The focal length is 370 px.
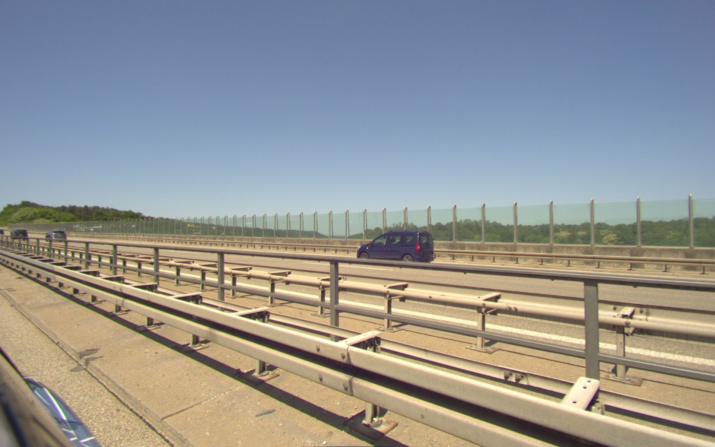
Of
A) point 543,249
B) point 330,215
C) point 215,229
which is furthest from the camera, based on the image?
point 215,229

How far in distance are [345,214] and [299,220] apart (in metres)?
6.02

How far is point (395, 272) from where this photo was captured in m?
15.7

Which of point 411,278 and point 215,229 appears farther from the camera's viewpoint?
point 215,229

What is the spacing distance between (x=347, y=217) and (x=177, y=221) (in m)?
34.1

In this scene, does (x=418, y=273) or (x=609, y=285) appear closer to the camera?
(x=609, y=285)

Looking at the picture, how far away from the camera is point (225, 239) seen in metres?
44.5

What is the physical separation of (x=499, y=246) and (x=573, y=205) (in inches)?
181

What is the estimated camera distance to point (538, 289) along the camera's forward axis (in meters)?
10.6

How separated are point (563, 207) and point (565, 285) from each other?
1068 cm

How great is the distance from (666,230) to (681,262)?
1981 mm

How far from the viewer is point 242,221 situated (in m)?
42.4

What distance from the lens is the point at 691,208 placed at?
17.4 metres

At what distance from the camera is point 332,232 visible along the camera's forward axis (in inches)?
1311

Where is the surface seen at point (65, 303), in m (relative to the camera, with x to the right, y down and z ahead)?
(-5.35, 1.48, 6.95)

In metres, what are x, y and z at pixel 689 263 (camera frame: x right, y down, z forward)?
(14.94, 1.80, 16.43)

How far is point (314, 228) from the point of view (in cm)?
3442

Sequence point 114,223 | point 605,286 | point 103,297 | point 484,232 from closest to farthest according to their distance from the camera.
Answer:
point 103,297
point 605,286
point 484,232
point 114,223

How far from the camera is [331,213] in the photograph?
33.4m

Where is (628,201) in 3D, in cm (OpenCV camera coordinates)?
(1416, -105, 1899)

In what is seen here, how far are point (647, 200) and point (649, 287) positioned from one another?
30.9 feet

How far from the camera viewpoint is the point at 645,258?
57.3 ft

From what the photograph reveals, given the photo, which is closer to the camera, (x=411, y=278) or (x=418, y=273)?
(x=411, y=278)
